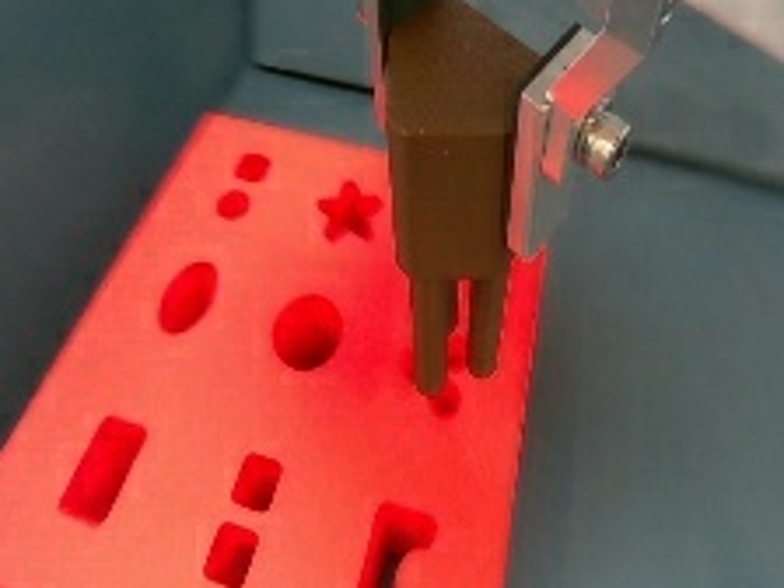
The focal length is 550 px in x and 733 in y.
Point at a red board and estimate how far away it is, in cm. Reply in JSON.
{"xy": [215, 484], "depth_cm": 24.0}
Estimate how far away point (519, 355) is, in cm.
27.5
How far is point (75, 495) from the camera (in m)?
0.243
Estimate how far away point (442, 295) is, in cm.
16.6
